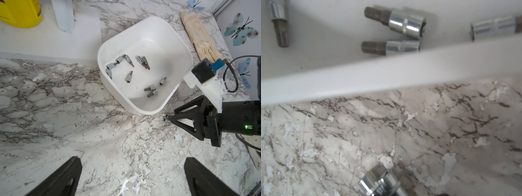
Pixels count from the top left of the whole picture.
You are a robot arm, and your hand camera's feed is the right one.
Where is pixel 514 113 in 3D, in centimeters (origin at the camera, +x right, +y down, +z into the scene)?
(6.1, 0.7, 8.1)

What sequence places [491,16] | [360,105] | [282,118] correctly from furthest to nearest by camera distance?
[282,118] > [360,105] > [491,16]

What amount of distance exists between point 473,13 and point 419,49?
0.030m

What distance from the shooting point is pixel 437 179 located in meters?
0.094

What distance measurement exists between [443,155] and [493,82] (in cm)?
4.4

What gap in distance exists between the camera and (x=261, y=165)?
0.447 ft

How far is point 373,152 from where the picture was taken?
0.106 meters

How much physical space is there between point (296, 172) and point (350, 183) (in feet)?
0.139

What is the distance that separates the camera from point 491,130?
0.085 meters

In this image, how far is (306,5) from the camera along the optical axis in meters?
0.116

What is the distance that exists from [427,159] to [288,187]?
10.3cm

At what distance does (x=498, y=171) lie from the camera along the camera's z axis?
0.276 feet

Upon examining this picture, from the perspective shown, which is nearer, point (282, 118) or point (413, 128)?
point (413, 128)

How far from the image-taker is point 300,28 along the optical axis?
11.8cm

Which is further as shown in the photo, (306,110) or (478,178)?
(306,110)

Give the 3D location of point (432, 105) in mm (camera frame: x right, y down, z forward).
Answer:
(23, 4, 93)

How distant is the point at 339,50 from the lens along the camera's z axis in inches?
4.30

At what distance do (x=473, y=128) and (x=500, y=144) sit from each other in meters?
0.015

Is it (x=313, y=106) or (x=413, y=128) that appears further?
(x=313, y=106)

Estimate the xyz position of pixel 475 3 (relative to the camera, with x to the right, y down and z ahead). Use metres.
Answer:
(0.042, -0.043, 0.084)

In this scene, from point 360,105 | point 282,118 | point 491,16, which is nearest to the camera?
point 491,16

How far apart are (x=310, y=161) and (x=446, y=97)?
99 mm

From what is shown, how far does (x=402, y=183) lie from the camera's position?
0.332 feet
